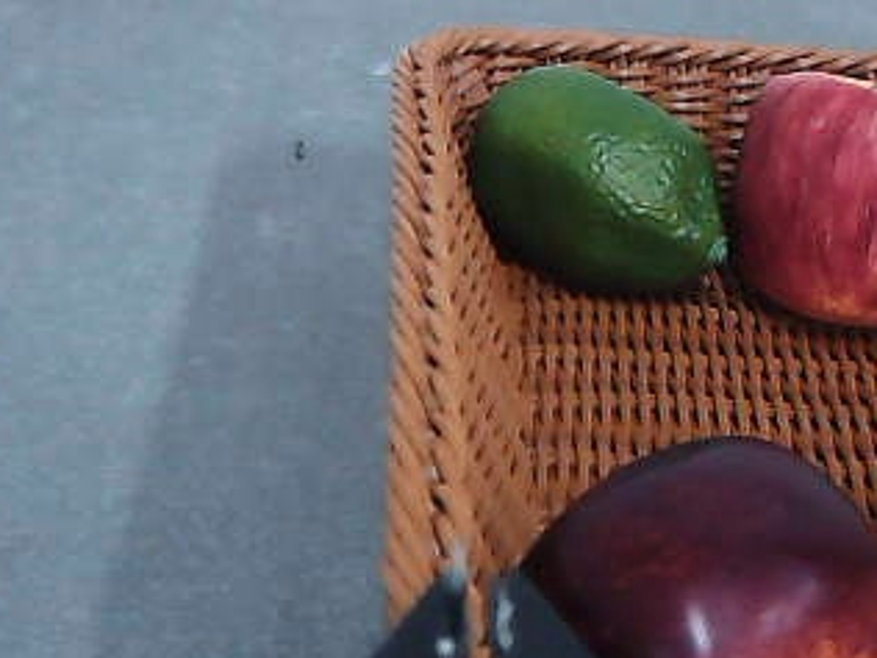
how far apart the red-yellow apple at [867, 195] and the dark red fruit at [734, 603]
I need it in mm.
approximately 164 millimeters
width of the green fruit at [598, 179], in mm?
approximately 80 millimeters
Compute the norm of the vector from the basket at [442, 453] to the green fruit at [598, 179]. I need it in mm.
approximately 142 millimeters
